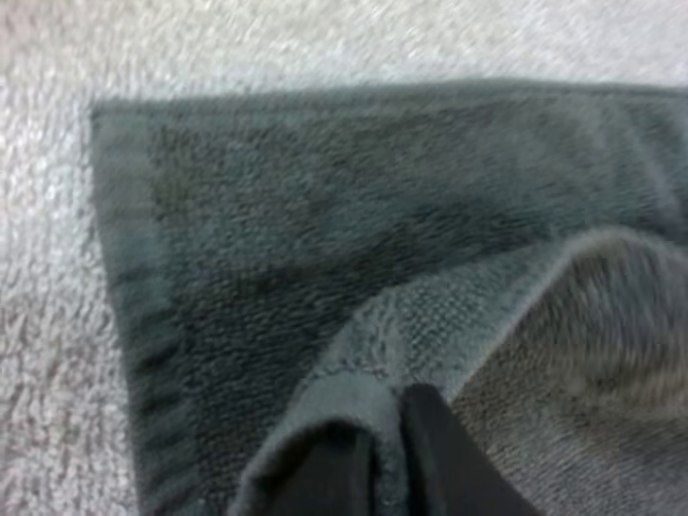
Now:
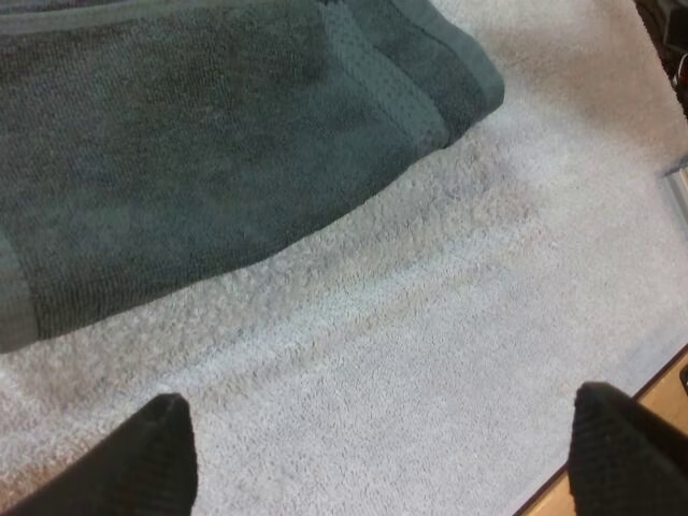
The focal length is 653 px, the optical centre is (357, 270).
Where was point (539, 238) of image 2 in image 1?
out of view
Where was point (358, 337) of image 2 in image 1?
out of view
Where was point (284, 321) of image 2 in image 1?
out of view
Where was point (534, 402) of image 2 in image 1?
out of view
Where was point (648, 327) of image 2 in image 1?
out of view
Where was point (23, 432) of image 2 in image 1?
out of view
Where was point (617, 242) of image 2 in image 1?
out of view
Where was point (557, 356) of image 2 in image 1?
out of view
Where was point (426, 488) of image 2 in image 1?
out of view
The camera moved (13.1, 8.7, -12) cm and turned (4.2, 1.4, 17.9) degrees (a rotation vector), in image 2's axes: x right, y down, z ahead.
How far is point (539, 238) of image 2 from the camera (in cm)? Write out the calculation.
Match in image 1: out of view, so can't triangulate
Depth by eye ~ 43.4 cm
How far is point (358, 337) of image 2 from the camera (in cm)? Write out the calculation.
Match in image 1: out of view, so can't triangulate
Depth by eye ~ 34.0 cm
